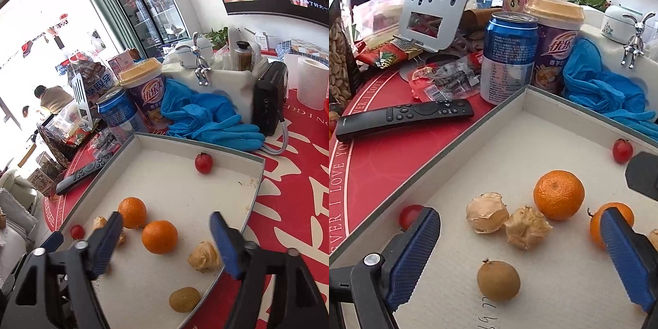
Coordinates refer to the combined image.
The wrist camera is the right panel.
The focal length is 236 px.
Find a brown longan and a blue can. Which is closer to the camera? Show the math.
Brown longan: at (499, 280), depth ≈ 11.6 cm
Blue can: at (508, 59), depth ≈ 24.4 cm
Depths: 11.6 < 24.4
Closer to the camera: brown longan
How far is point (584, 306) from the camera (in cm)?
12.8
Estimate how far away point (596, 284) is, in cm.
14.0
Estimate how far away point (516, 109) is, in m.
0.266
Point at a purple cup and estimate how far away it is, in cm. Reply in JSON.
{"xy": [558, 47], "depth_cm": 27.3}
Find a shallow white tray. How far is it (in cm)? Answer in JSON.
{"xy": [487, 132], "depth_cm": 22.3}
